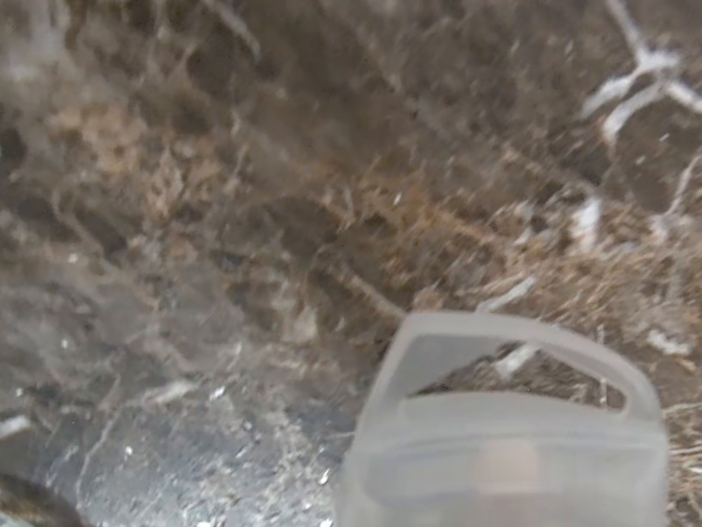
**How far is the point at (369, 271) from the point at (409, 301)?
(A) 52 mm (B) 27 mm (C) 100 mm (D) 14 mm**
D

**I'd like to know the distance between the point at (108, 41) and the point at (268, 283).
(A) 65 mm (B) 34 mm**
A

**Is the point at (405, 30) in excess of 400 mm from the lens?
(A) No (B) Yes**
A

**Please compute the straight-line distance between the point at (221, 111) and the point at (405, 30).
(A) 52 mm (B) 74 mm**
A

